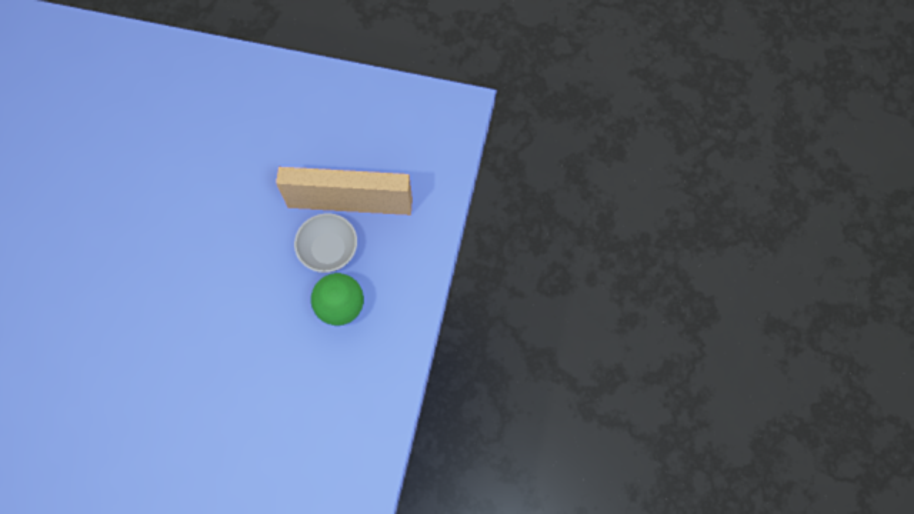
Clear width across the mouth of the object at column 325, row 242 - 7.6 cm
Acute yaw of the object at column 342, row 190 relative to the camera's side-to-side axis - 4°
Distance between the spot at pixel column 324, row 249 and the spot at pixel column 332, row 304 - 11.0 cm
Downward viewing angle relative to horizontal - 70°
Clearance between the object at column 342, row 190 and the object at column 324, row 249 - 1.5 cm
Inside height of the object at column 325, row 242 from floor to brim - 2.1 cm
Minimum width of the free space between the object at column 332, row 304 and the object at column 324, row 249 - 0.7 cm
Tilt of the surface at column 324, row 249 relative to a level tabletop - 0°
